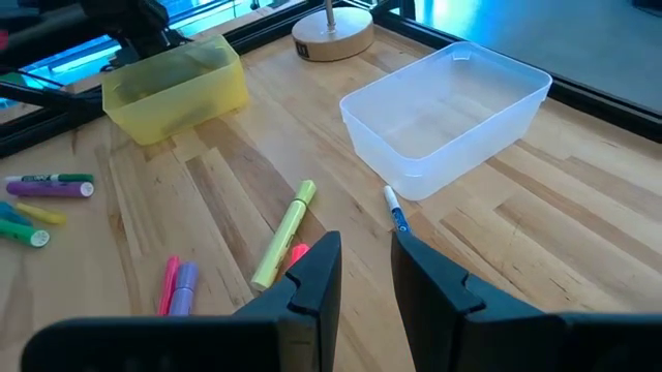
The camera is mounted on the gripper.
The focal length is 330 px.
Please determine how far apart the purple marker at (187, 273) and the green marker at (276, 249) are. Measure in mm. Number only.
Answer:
83
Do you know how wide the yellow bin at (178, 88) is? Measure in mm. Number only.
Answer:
180
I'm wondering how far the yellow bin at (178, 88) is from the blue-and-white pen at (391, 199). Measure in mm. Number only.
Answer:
317
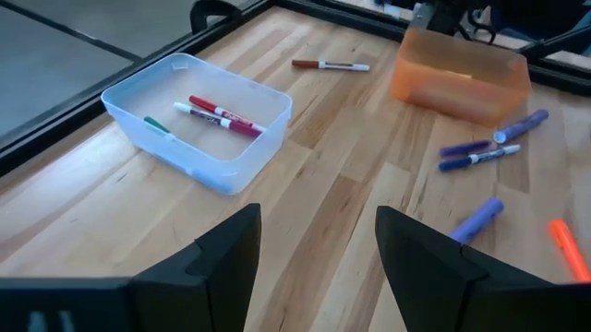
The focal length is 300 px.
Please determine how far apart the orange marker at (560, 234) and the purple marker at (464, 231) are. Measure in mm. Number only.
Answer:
115
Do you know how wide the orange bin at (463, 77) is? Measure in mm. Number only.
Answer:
180
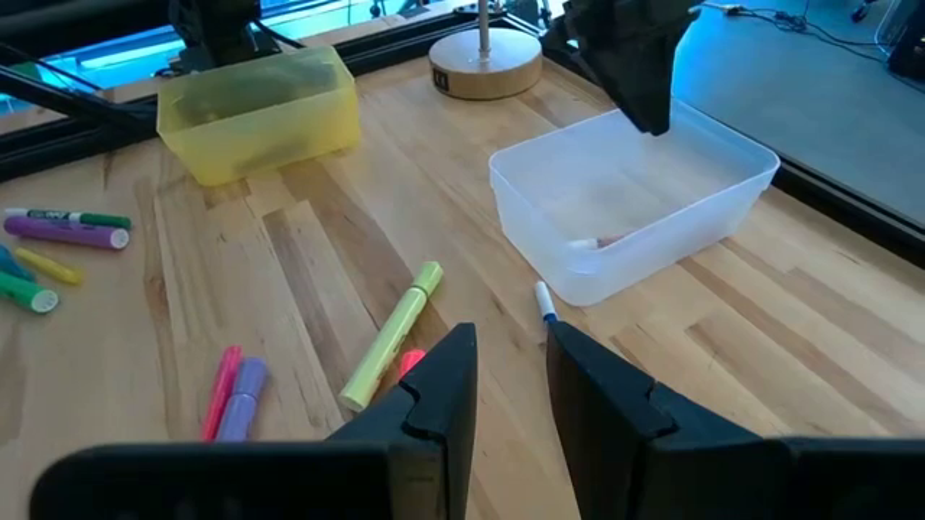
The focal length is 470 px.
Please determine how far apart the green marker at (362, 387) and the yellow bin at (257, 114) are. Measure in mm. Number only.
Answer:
294
